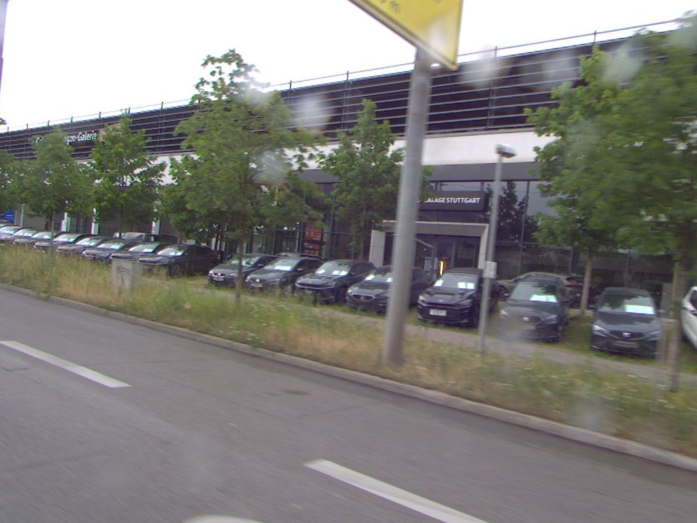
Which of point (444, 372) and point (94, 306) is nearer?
point (444, 372)

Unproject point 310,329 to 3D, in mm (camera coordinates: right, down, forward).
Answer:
(-749, 1324, 10798)

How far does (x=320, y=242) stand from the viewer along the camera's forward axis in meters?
48.1

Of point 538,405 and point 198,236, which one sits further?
point 198,236

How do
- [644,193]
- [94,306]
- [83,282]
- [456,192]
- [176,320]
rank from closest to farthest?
[644,193] < [176,320] < [94,306] < [83,282] < [456,192]

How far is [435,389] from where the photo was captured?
7600 millimetres

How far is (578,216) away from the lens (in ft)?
51.0

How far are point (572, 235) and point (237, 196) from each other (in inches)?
414

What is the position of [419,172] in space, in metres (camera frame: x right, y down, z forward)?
(1.18, -1.41, 8.71)

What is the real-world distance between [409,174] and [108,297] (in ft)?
31.0

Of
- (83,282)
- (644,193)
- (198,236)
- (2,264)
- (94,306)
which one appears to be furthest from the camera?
(198,236)

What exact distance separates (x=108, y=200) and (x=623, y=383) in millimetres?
32056

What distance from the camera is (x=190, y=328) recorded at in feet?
37.4

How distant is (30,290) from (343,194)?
38.2 ft

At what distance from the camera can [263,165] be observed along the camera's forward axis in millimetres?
14209

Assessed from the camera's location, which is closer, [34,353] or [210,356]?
[34,353]

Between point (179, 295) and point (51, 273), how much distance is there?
5107 millimetres

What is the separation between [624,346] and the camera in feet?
39.7

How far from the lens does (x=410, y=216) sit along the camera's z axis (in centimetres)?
875

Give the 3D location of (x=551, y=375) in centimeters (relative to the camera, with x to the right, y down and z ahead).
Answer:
(320, 173, 795)

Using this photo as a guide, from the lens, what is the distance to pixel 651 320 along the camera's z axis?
12.4m

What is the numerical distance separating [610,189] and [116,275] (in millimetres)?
14198

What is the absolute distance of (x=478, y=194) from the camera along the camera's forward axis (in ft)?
91.7
